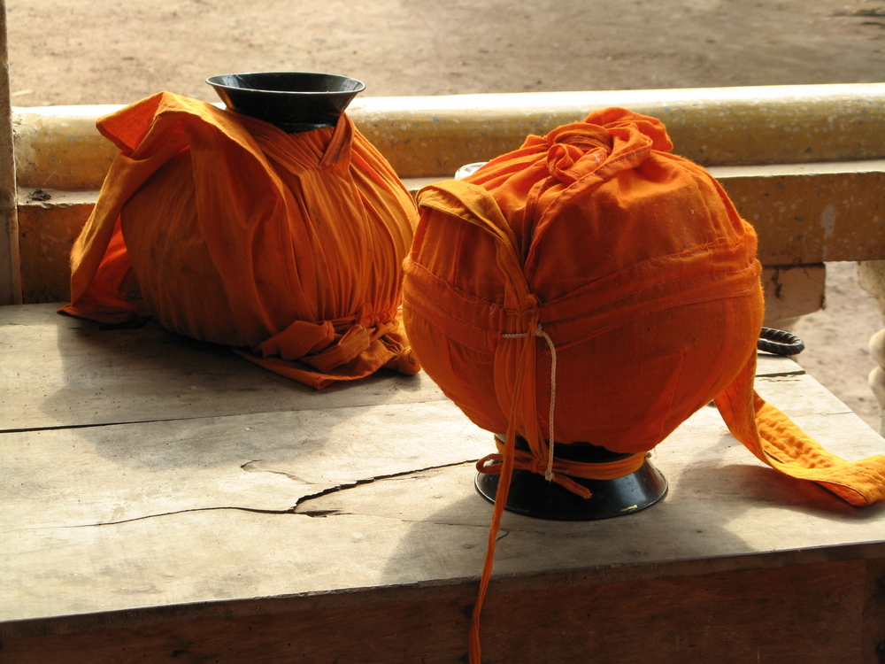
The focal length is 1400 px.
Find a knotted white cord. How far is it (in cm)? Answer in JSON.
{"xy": [552, 394], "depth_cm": 99.1}
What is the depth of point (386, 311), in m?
1.461
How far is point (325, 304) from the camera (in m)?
1.387
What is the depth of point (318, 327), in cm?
136.8
